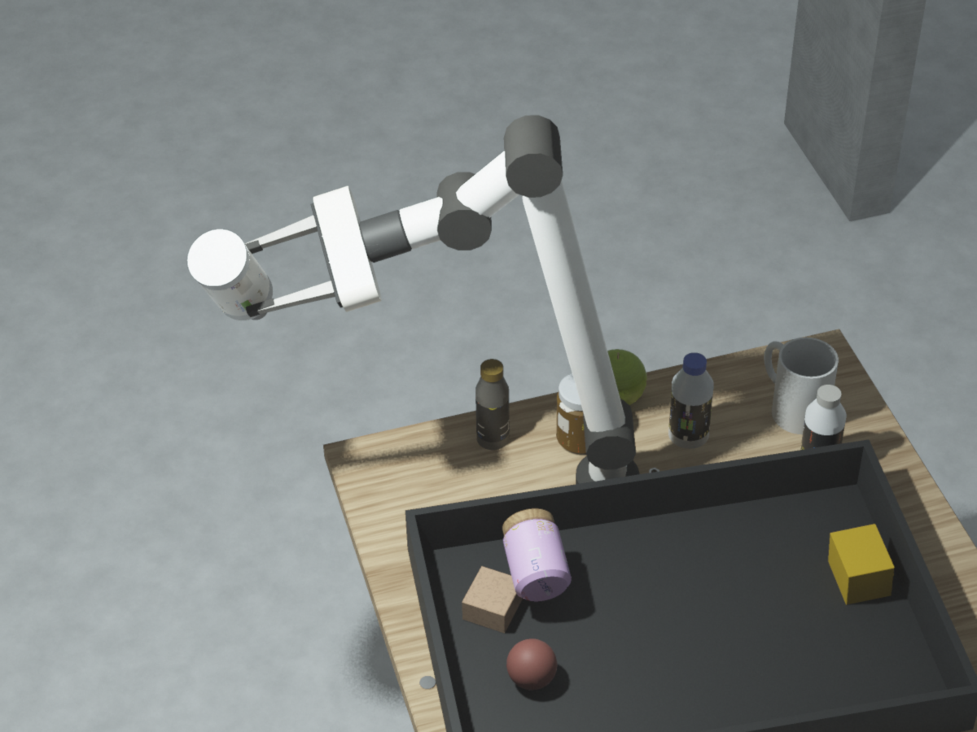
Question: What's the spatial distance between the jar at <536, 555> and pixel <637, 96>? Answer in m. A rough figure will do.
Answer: As the crow flies, the jar at <536, 555> to pixel <637, 96> is 2.2 m.

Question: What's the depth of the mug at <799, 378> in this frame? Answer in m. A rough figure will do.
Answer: The distance between the lens and the mug at <799, 378> is 2.5 m.

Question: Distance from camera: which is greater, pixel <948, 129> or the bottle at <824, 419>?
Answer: Between pixel <948, 129> and the bottle at <824, 419>, the object deeper in the scene is pixel <948, 129>.

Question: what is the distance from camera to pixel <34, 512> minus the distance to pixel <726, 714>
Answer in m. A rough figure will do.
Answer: In this image, pixel <34, 512> is behind pixel <726, 714> by roughly 1.2 m.

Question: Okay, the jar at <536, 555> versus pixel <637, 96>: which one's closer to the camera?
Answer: The jar at <536, 555> and pixel <637, 96> differ in depth, and the closer of them is the jar at <536, 555>.

